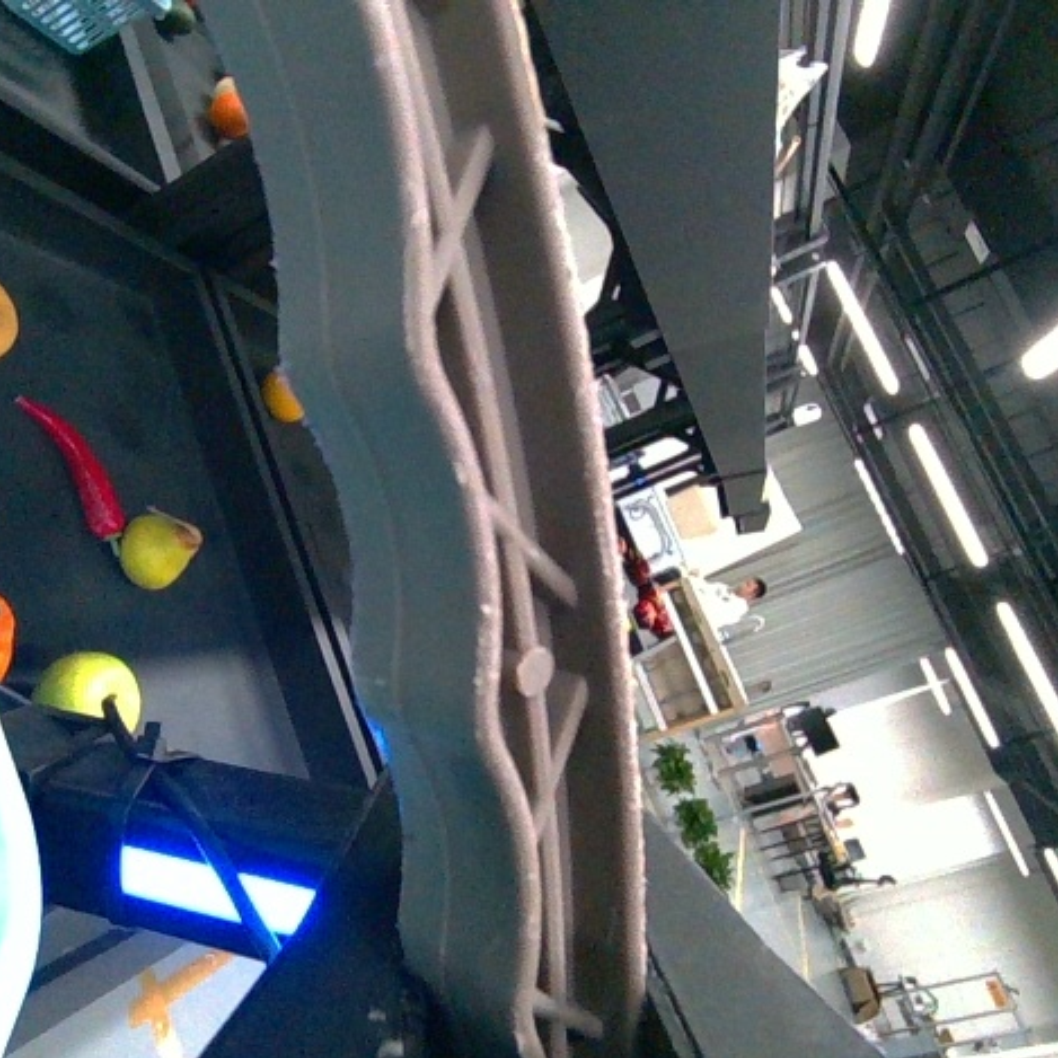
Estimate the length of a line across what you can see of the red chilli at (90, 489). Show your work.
Physical size ≈ 13.4 cm
Edge pixels: (43, 407), (118, 536)
Apparent size = √((118 − 43)² + (536 − 407)²) = 149 px
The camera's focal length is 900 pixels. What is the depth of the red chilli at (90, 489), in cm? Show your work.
Distance from the camera = focal length × physical size / apparent size = 900 × 13.4 / 149 = 80.9 cm
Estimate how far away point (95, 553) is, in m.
0.817
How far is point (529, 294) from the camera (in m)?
0.063
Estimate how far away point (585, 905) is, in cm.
6.6
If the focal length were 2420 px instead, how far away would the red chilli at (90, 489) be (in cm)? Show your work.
Distance from the camera = focal length × physical size / apparent size = 2420 × 13.4 / 149 = 217.6 cm
